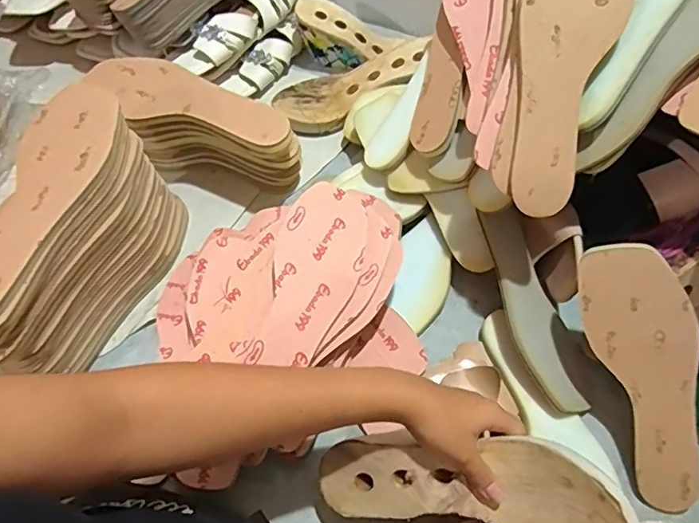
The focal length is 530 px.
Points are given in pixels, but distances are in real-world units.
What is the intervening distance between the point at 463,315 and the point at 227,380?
0.323m

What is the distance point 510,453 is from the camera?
0.422 metres

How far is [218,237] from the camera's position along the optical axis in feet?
1.849

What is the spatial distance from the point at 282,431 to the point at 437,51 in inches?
16.23

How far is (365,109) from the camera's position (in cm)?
64.6

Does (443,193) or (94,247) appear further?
(443,193)

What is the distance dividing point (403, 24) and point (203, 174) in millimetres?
387

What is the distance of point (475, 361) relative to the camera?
1.797 ft

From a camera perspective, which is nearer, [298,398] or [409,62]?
[298,398]

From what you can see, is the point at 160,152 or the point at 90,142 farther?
the point at 160,152

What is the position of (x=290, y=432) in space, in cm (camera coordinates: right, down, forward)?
(-4.1, 12.0, 37.7)

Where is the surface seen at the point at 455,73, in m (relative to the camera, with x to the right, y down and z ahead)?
(0.107, -0.191, 0.539)

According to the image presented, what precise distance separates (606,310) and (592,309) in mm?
11

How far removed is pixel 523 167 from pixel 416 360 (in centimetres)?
22.1

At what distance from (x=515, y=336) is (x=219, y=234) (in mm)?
322

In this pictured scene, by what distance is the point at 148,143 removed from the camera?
2.053 ft

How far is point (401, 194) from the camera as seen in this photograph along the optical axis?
0.603m

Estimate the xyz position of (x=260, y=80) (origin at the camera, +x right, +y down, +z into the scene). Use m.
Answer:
(-0.122, -0.247, 0.728)

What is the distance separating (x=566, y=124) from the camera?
44.5 cm

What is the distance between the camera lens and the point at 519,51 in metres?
0.454

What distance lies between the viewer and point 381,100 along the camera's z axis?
2.091ft

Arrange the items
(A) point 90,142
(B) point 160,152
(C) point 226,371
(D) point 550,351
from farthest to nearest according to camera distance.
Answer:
(B) point 160,152 → (D) point 550,351 → (A) point 90,142 → (C) point 226,371

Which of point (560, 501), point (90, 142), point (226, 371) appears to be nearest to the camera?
point (226, 371)
